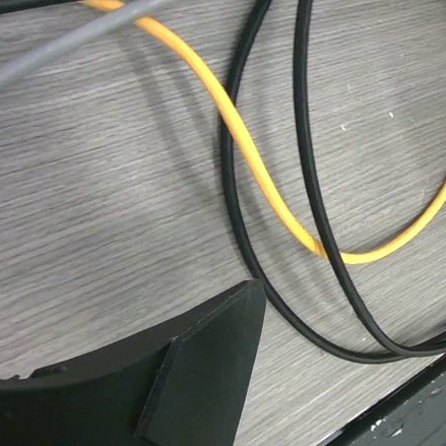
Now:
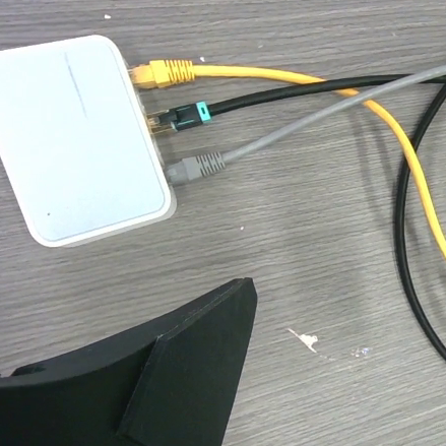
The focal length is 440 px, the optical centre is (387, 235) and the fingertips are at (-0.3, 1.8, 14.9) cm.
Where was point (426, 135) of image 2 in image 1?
[249, 63]
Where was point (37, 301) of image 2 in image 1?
out of view
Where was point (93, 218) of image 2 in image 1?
out of view
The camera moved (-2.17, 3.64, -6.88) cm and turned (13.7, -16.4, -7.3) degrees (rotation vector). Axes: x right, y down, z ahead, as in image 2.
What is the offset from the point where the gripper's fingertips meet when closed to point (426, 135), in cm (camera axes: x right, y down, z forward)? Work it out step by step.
Same point in image 1: (249, 63)
Lens distortion: small
Without the rotation = (249, 63) rotated by (-13.7, 16.4, 7.3) degrees = (398, 174)
Shift in y = 174 - 135 = 39 px
Pixels from centre = 174 - 235 = -61 px
Depth = (focal length * move down - pixels from centre * move ahead) / shift = (440 * 3.64 - (-61) * (-6.88)) / 39 = (1601.6 - 419.68) / 39 = 1181.92 / 39 = 30.3 cm
Right of the camera = (x - centre x) * depth / focal length = (426 - 387) * 30.3 / 440 = 2.7 cm
Down from the camera = (y - centre y) * depth / focal length = (135 - 235) * 30.3 / 440 = -6.9 cm
Offset = (right, down, depth) - fingertips = (2.7, -6.9, 30.3) - (-0.3, 1.8, 14.9) = (3.0, -8.7, 15.4) cm
Between the fingers? no
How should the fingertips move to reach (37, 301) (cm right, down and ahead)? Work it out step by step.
Same point in image 1: out of view, so can't triangulate
Estimated depth ~ 24.1 cm
Right of the camera ~ -19.5 cm
Down from the camera ~ 3.7 cm
Offset = (right, down, depth) - fingertips = (-19.5, 3.7, 24.1) - (-0.3, 1.8, 14.9) = (-19.2, 1.9, 9.2) cm
Between the fingers? no
